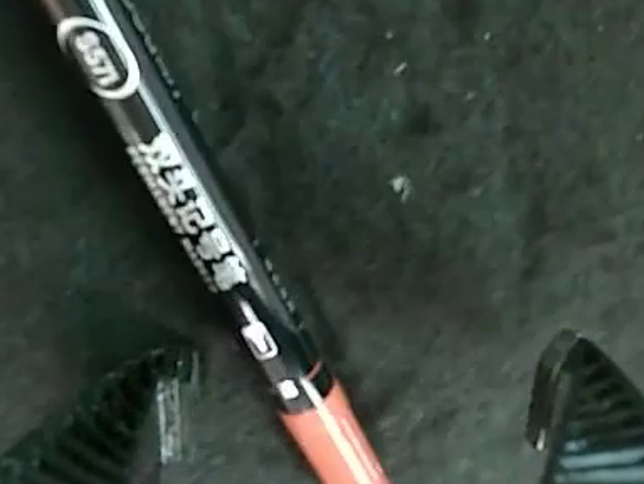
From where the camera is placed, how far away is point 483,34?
13.6 centimetres

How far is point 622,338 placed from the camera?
0.570 feet

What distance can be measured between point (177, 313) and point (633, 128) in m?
0.096

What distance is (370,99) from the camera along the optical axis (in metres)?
0.135

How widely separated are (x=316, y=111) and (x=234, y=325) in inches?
1.62

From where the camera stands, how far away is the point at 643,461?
0.101 m

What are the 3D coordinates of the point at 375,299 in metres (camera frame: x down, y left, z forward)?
(0.012, -0.011, 0.152)

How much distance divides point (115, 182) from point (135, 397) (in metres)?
0.041

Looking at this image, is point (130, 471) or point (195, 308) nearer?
point (130, 471)

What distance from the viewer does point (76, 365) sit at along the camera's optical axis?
0.143 m

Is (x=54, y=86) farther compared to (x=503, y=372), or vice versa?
(x=503, y=372)

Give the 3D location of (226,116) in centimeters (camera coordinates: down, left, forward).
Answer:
(-2.2, 1.7, 12.9)

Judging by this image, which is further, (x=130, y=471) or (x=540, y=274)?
(x=540, y=274)

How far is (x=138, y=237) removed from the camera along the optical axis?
5.40 inches

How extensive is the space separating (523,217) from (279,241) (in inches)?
1.96

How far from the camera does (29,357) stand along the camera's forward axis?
140 millimetres

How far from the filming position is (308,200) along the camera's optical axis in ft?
0.457
